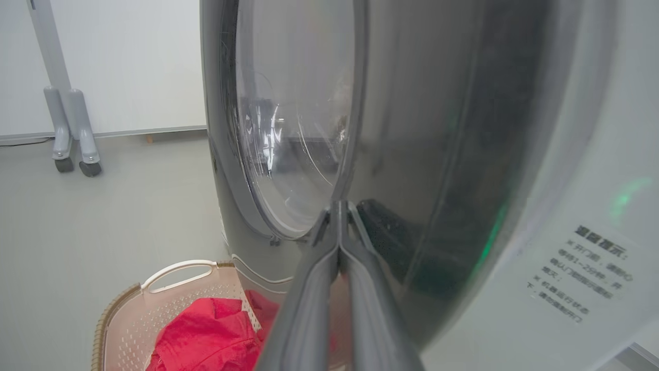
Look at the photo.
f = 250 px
[INFO] depth of the point at (196, 328) (mm): 318
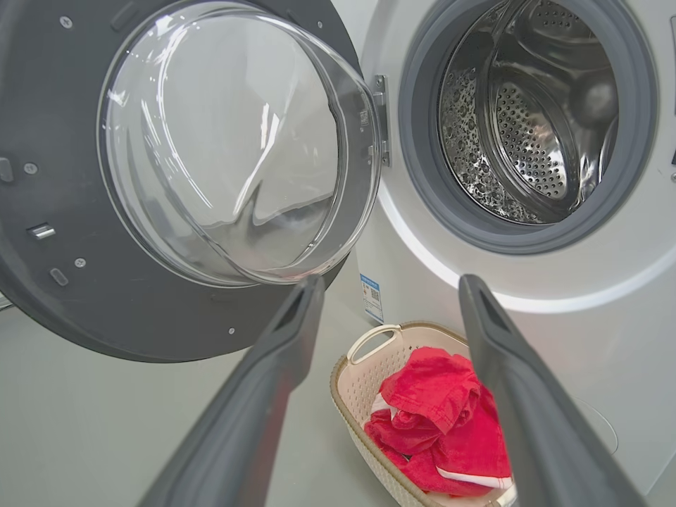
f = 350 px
[INFO] depth of the point at (642, 172) (mm): 300
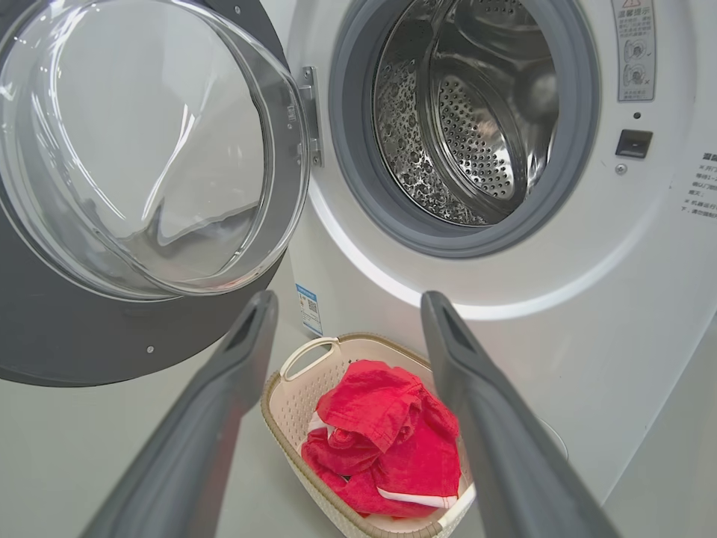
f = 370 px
[INFO] depth of the point at (399, 484) (mm): 445
